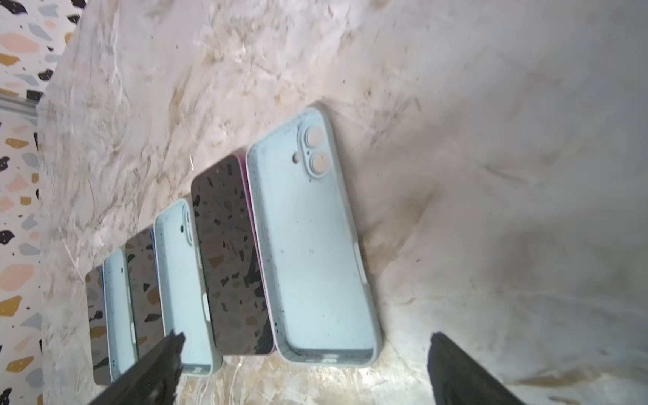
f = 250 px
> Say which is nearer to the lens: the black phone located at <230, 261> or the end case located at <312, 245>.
The end case.
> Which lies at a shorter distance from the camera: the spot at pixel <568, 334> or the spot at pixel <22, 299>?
The spot at pixel <568, 334>.
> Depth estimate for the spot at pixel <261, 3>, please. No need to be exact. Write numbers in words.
Twenty-one centimetres.
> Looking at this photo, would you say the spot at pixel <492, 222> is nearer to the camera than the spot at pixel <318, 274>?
Yes.
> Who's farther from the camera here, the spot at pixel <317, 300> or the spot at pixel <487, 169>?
The spot at pixel <317, 300>.
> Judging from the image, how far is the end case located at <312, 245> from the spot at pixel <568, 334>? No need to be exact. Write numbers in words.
Thirteen centimetres.
